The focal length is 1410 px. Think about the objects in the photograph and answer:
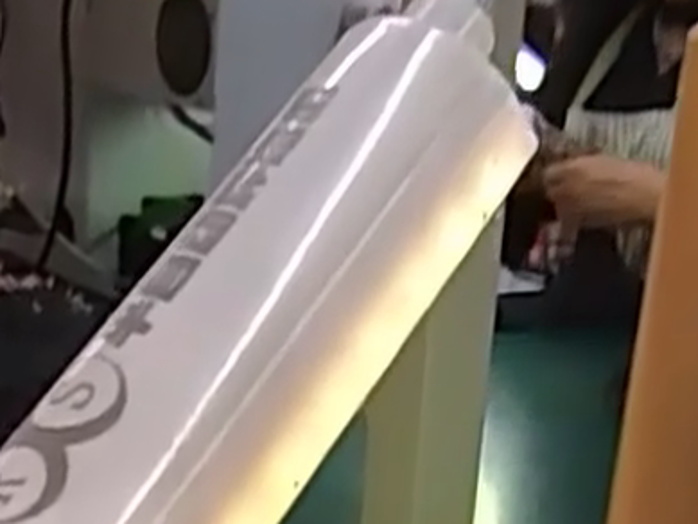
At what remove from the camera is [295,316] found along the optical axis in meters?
0.118

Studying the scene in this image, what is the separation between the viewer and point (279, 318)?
116mm

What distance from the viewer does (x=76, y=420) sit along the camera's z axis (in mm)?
114

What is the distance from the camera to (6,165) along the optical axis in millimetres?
1505

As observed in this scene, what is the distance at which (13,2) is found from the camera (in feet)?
4.359

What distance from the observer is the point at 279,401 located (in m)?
0.119

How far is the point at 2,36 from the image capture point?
1.381 metres

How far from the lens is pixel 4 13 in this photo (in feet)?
4.450

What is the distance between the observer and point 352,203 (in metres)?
0.122
